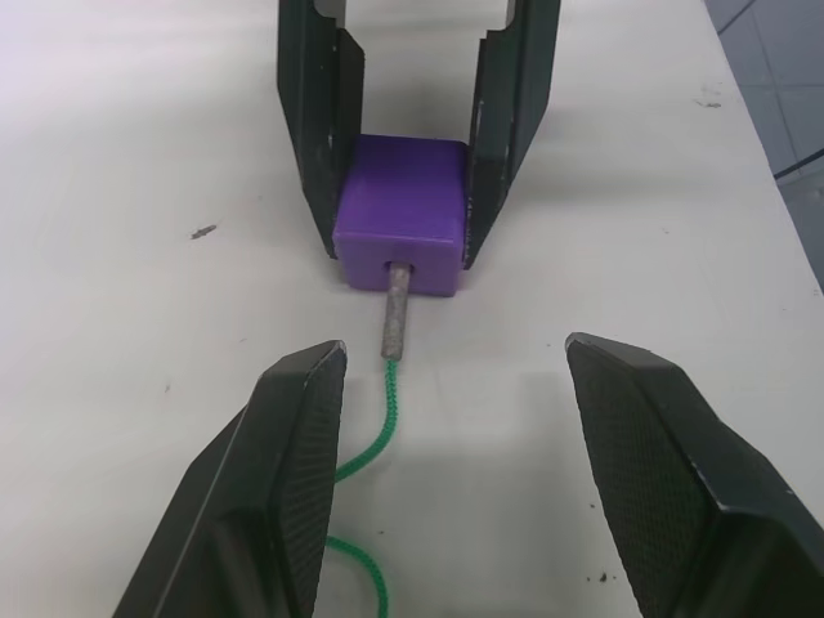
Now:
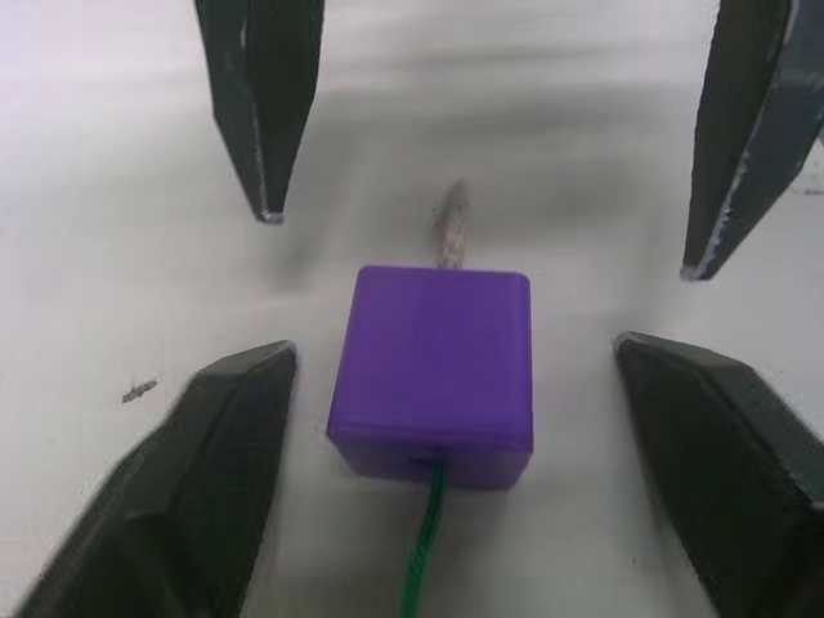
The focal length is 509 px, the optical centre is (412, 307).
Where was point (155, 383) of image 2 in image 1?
[214, 226]
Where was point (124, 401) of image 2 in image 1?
[193, 237]
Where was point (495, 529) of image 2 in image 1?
[448, 320]
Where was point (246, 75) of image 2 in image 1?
moved
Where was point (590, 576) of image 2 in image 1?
[509, 347]
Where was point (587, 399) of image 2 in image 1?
[520, 243]
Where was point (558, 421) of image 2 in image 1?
[498, 257]
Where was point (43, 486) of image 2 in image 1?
[140, 292]
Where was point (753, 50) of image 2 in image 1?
on the gripper
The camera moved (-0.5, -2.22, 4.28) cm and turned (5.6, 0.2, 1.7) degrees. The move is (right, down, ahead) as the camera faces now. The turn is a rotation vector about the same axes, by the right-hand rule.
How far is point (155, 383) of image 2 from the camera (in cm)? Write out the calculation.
Match in image 1: (214, 226)
Lens distortion: small
Without the rotation = (214, 226) rotated by (-5.6, -0.2, -1.7) degrees = (212, 282)
Parallax in y = 282 - 383 = -101 px
Pixels from centre = 282 - 307 = -25 px
Depth = (focal length · move down - pixels from centre · move ahead) / parallax = (509 · (-2.22) - (-25) · 4.28) / (-101) = (-1129.98 - (-107)) / (-101) = -1022.98 / (-101) = 10.1 cm
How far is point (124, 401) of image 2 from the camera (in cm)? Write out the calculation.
Match in image 1: (193, 237)
Lens distortion: small
Without the rotation = (193, 237) rotated by (-5.6, -0.2, -1.7) degrees = (191, 294)
Parallax in y = 294 - 401 = -107 px
Pixels from centre = 294 - 307 = -13 px
Depth = (focal length · move down - pixels from centre · move ahead) / parallax = (509 · (-2.22) - (-13) · 4.28) / (-107) = (-1129.98 - (-55.64)) / (-107) = -1074.34 / (-107) = 10.0 cm
